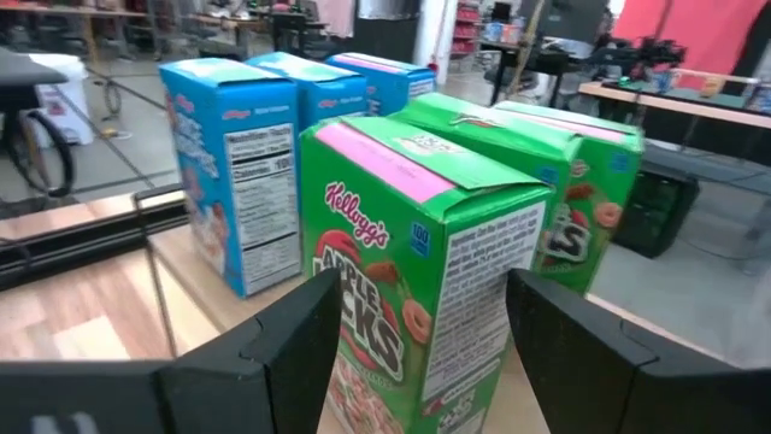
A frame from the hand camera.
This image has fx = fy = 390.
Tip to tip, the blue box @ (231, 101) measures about 13.3cm.
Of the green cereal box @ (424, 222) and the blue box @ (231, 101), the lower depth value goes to the green cereal box.
